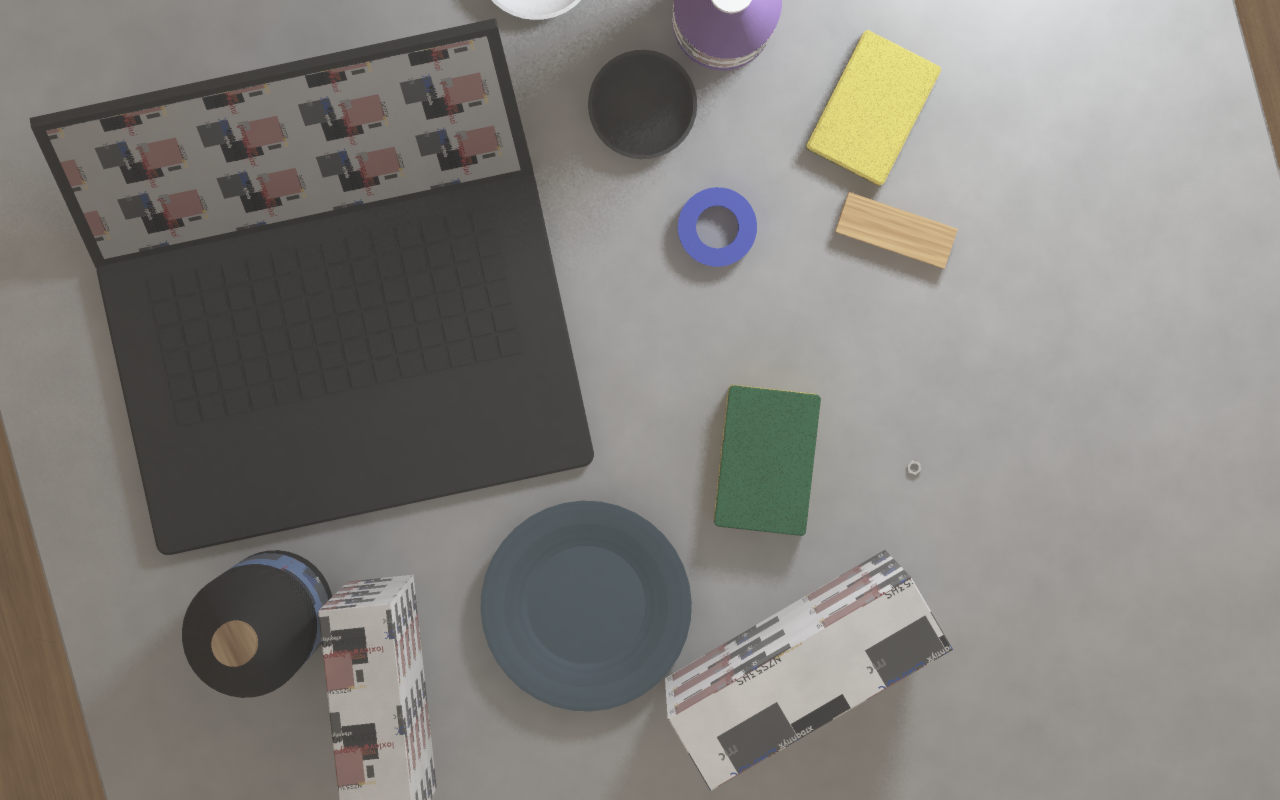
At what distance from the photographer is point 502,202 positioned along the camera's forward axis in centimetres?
300.8

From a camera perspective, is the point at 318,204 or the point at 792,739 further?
the point at 318,204

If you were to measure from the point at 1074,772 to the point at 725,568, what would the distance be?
0.30m

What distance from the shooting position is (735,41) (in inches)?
110.69

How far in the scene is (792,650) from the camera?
8.988ft

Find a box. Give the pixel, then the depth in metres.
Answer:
(802, 668), 2.740 metres

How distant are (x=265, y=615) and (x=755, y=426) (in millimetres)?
435

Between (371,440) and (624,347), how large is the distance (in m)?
0.20

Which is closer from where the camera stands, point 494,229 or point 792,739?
point 792,739

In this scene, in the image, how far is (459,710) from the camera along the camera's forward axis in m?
3.03

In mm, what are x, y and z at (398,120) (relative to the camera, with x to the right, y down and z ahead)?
(-174, -202, 2907)

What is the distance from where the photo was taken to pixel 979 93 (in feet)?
9.90

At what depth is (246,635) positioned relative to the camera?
2717 mm

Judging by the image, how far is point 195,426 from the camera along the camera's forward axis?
118.59 inches

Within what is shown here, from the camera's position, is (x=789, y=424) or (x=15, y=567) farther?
(x=15, y=567)

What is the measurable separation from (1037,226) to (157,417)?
0.67m

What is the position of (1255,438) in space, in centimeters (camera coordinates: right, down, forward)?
(46.2, 2.9, 302.5)

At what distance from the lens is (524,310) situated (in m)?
3.01
